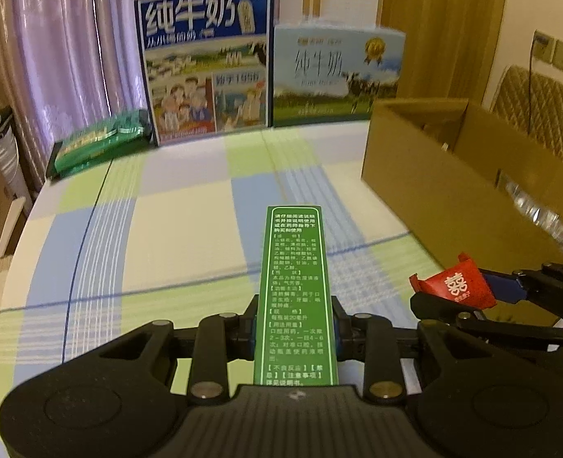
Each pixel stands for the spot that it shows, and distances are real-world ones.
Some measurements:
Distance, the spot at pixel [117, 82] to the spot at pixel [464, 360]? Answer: ~152.3 centimeters
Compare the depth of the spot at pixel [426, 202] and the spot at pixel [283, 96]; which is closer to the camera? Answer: the spot at pixel [426, 202]
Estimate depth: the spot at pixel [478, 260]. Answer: ~26.9 centimeters
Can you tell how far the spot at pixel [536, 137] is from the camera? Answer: ~63.2 centimeters
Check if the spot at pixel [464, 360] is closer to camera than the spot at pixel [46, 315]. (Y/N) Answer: Y
